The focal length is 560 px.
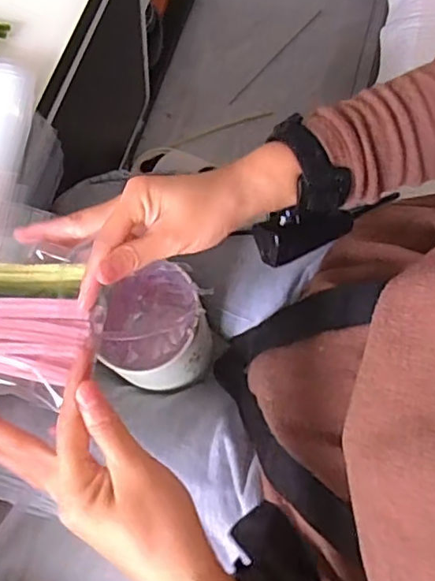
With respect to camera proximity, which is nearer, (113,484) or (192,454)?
(113,484)

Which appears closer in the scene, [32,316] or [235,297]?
[32,316]

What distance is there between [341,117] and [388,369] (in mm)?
164

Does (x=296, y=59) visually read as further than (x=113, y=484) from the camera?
Yes

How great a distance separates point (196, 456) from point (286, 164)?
0.923 ft

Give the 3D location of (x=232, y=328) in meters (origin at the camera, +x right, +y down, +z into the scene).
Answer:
(0.013, 0.032, 0.603)

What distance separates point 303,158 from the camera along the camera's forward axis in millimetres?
371

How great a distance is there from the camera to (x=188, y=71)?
105.5 cm

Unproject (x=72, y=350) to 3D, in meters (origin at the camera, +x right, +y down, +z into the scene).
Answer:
(-0.089, 0.033, 0.349)

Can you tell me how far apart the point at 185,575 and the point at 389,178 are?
0.868 ft

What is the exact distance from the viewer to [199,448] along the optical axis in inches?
20.77

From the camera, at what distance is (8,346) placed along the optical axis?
0.347 metres

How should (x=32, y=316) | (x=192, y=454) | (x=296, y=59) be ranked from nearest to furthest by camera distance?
(x=32, y=316)
(x=192, y=454)
(x=296, y=59)

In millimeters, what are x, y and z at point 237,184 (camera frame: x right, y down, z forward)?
(12, -69, 353)

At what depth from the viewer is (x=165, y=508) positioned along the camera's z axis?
0.318 m

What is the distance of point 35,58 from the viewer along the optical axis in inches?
18.06

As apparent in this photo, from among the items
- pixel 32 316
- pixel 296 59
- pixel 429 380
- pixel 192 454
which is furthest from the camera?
pixel 296 59

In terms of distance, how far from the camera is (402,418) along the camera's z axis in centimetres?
30.3

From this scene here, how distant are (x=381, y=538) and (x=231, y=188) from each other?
196mm

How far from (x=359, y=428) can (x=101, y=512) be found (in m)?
0.139

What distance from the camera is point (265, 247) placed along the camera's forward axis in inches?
16.82

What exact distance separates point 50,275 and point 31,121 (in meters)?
0.155

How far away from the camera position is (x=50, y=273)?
1.174ft
